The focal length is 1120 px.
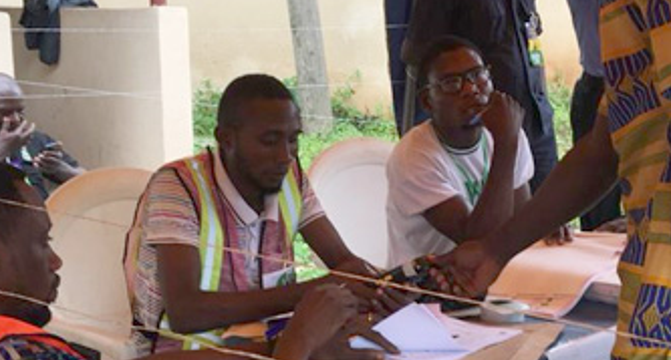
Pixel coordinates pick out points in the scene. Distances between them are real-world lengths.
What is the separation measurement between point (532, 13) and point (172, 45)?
4.66 metres

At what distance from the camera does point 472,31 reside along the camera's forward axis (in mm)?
4192

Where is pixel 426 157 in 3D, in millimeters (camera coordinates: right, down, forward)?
(258, -63, 3177)

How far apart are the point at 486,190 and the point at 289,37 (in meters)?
8.19

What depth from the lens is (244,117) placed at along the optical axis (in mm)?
2713

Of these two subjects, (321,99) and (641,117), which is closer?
(641,117)

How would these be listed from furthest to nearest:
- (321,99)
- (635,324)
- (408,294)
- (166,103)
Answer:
(321,99), (166,103), (408,294), (635,324)

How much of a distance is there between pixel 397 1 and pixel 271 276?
6.78 feet

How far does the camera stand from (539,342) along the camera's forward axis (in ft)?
7.69

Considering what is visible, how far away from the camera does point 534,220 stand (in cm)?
199

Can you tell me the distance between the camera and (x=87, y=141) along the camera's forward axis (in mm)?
8911

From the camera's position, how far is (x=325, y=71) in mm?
10727

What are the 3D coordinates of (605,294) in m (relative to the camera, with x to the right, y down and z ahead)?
(0.66, 0.28, 2.69)

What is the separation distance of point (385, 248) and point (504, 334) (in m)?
1.54

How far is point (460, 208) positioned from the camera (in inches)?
123

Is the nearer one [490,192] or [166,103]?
[490,192]

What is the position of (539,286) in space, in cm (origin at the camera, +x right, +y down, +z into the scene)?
(51, 27, 278)

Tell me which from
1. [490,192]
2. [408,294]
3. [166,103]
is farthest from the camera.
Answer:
[166,103]

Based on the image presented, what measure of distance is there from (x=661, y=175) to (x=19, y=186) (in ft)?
3.53

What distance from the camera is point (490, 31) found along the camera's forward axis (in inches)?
166

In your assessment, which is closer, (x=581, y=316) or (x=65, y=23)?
(x=581, y=316)

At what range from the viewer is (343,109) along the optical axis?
36.3 ft

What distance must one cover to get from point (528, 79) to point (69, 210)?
6.05ft
